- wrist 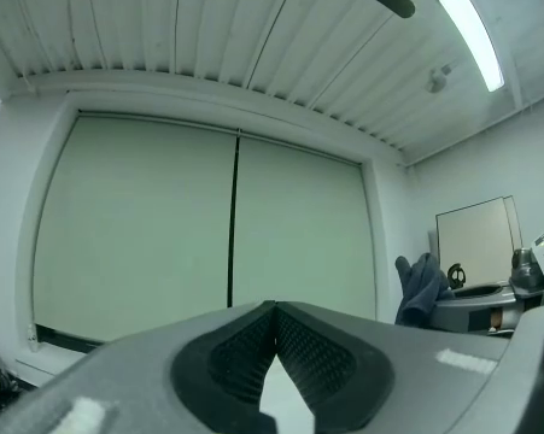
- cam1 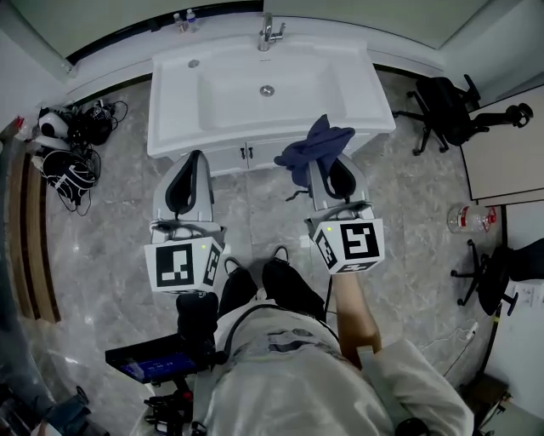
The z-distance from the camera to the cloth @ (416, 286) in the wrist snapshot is 0.5 feet.
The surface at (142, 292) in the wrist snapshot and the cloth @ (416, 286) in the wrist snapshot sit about 5.0 feet from each other.
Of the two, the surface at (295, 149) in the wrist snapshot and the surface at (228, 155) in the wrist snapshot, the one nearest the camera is the surface at (228, 155) in the wrist snapshot.
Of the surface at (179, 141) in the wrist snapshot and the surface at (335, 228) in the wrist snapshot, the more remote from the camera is the surface at (335, 228) in the wrist snapshot.
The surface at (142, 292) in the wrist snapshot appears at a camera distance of 3.6 feet.
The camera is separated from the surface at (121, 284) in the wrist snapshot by 3.4 feet.
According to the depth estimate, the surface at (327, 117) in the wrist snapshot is 6.3 feet from the camera.
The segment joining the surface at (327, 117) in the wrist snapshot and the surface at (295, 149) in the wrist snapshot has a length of 1.9 feet.
